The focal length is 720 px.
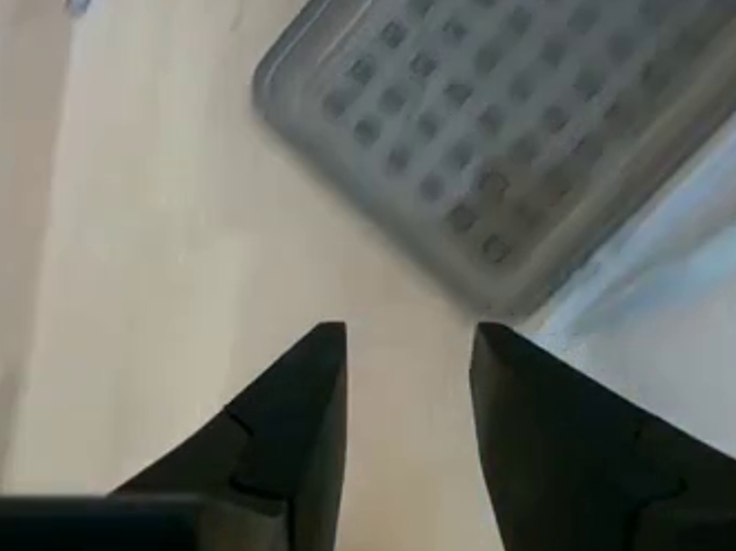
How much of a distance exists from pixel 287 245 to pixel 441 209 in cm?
6.4

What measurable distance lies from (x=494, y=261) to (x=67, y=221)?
18.5 centimetres

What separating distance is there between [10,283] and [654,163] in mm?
276

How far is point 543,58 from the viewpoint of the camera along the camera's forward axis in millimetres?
270

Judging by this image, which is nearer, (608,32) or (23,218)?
(608,32)

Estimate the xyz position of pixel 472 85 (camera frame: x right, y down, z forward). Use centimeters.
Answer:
(4.0, -7.3, 27.6)

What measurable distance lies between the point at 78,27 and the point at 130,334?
135 mm

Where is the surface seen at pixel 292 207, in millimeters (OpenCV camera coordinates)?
(-31, -28, 294)

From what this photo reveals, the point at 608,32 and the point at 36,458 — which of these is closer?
the point at 608,32

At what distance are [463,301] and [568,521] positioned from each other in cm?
21.2

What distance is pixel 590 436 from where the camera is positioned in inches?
2.84

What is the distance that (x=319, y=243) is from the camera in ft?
0.96

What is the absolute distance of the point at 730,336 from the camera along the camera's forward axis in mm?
271

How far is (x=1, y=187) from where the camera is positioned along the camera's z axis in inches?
12.41

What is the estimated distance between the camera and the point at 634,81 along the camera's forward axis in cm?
26.5

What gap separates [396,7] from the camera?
27.8cm

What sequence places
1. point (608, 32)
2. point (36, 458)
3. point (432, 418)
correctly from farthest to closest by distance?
point (36, 458), point (432, 418), point (608, 32)

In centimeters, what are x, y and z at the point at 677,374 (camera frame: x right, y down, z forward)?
(11.6, 3.7, 27.6)

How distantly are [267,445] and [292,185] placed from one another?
231mm

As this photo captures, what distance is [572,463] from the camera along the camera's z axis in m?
0.07

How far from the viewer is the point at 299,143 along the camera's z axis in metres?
0.29

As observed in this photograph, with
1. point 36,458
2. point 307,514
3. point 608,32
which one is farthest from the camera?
point 36,458

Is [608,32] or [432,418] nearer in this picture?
[608,32]
